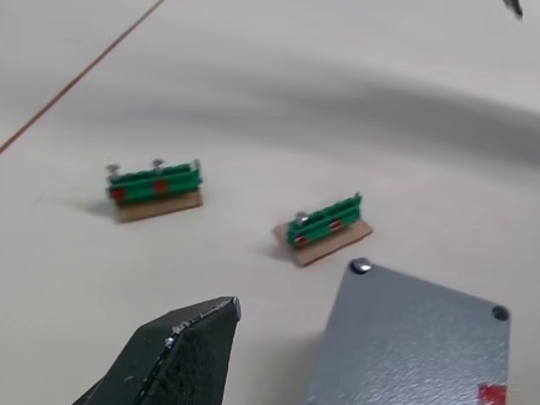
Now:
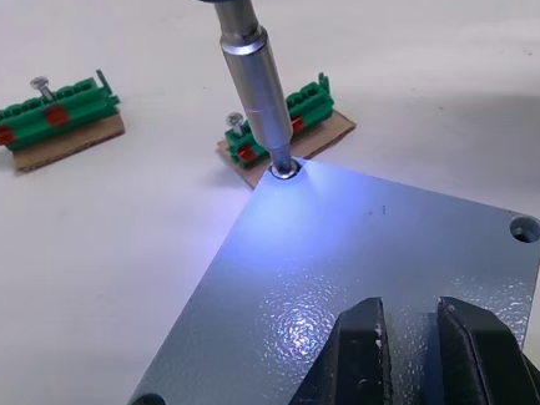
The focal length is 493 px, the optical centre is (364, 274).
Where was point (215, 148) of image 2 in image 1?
[271, 229]
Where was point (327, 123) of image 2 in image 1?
[354, 226]
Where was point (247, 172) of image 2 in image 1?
[297, 251]
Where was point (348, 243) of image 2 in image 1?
[395, 314]
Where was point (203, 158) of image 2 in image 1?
[261, 235]
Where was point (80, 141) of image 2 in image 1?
[170, 206]
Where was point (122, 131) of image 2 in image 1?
[201, 204]
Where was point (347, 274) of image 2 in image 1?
[395, 332]
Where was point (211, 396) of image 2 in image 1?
[320, 392]
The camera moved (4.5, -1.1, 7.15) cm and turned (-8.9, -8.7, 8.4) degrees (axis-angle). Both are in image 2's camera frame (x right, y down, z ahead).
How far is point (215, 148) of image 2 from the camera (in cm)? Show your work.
Same point in image 1: (271, 229)
Lens distortion: small
Without the rotation = (271, 229) rotated by (8.9, 8.7, -8.4) degrees = (334, 161)
Parallax in x = 334 - 215 = 119 px
Pixels from centre = 334 - 364 = -30 px
Depth = (focal length · move right - pixels from centre · move ahead) / parallax = (493 · 4.5 - (-30) · 7.15) / 119 = (2218.5 - (-214.5)) / 119 = 2433 / 119 = 20.4 cm
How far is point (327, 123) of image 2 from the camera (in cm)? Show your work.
Same point in image 1: (354, 226)
Lens distortion: small
Without the rotation = (354, 226) rotated by (8.9, 8.7, -8.4) degrees = (417, 143)
Parallax in x = 417 - 327 = 90 px
Pixels from centre = 417 - 364 = 53 px
Depth = (focal length · move right - pixels from centre · move ahead) / parallax = (493 · 4.5 - 53 · 7.15) / 90 = (2218.5 - 378.95) / 90 = 1839.55 / 90 = 20.4 cm
